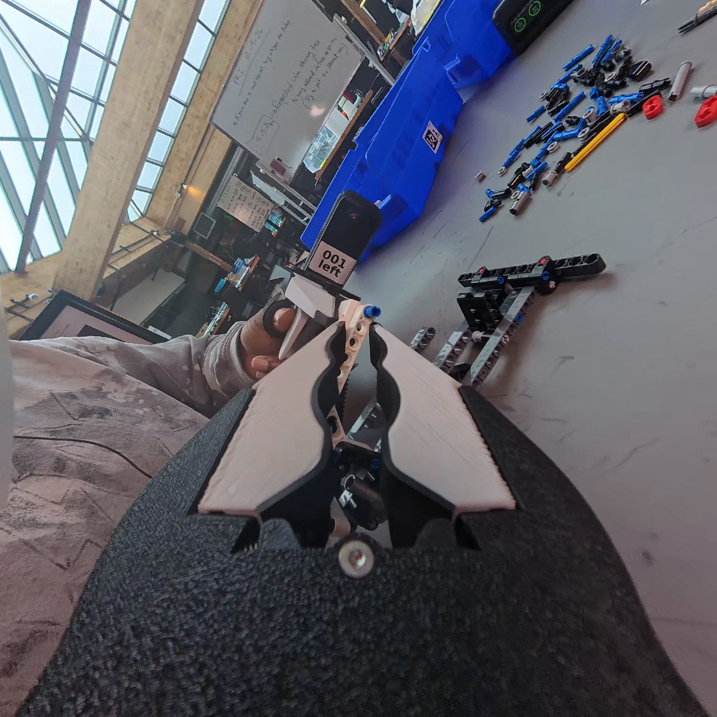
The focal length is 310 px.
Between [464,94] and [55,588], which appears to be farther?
[464,94]

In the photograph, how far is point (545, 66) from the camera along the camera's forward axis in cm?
33.5

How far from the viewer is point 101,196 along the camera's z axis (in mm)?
4526

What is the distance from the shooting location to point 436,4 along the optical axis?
2088mm

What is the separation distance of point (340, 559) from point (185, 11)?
586.0 centimetres

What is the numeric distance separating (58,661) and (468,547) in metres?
0.066

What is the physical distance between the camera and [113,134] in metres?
4.203

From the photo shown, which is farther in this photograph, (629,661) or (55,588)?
(55,588)

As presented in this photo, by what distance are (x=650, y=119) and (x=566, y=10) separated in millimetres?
321

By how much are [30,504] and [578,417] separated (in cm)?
34.2

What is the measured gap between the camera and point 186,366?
40.0cm

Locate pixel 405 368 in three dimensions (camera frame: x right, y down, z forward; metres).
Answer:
(0.016, 0.004, 0.104)

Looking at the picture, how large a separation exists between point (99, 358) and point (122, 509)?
0.645ft

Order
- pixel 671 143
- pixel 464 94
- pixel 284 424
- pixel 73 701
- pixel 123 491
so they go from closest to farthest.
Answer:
pixel 73 701 < pixel 284 424 < pixel 671 143 < pixel 123 491 < pixel 464 94

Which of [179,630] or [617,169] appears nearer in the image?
[179,630]

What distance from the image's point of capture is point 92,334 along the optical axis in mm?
709

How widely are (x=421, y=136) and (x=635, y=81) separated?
0.887 feet

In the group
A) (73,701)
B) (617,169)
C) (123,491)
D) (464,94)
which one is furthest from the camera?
(464,94)

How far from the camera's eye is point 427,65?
0.455 metres

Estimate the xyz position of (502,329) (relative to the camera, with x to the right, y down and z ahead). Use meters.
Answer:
(0.084, -0.017, 0.181)

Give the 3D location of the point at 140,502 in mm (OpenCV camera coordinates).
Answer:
(-44, 30, 64)

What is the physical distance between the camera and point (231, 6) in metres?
4.724

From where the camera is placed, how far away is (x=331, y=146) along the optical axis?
8.666 ft
